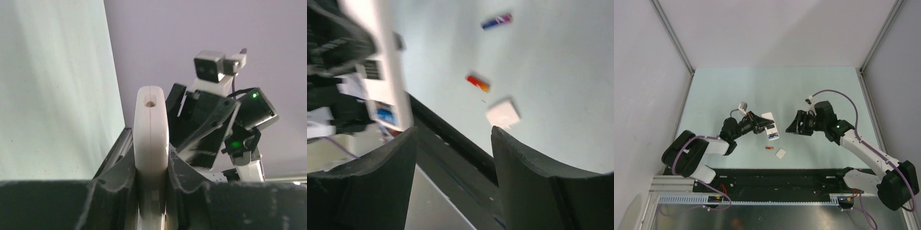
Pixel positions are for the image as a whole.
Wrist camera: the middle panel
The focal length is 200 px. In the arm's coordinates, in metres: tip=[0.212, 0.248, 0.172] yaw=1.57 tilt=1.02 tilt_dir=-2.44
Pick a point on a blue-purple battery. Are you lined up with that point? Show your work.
Blue-purple battery: at (496, 21)
Where the gripper would land if lowered vertically: (544, 105)
Gap right in the picture ≈ -0.065 m
Gap up in the picture ≈ 0.109 m
Picture right, in the arm's axes = (cos(yaw), sin(yaw)) = (cos(1.57), sin(1.57)) = (0.001, 1.000)
Picture up, in the arm's axes = (-sin(yaw), cos(yaw)) = (-1.000, 0.001)
Move = gap right × picture right + gap up × picture up = -0.065 × (0.001, 1.000) + 0.109 × (-1.000, 0.001) = (-0.109, -0.065) m
Target = tip + move = (0.212, 0.248) + (-0.109, -0.065) = (0.103, 0.183) m
Distance to move = √((-0.109)² + (-0.065)²) = 0.127 m
Lined up (within 0.02 m)? 0.127 ≥ 0.02, so no
